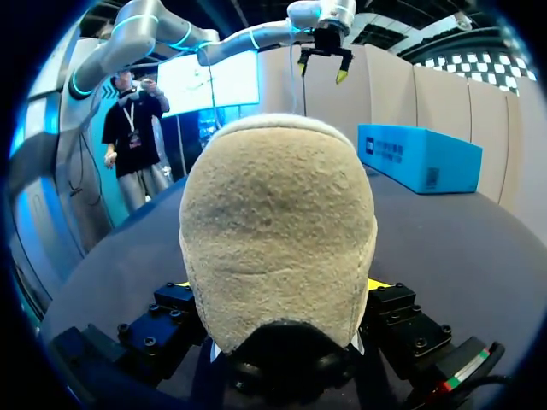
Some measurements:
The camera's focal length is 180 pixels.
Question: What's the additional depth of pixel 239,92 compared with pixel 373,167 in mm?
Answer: Pixel 239,92 is 945 mm farther back.

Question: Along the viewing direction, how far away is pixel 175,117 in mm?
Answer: Roughly 1379 mm.

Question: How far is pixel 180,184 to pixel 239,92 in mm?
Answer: Estimated: 1462 mm.

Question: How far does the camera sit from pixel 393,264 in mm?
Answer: Roughly 152 mm from the viewpoint.

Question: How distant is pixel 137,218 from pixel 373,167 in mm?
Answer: Best guess: 645 mm.

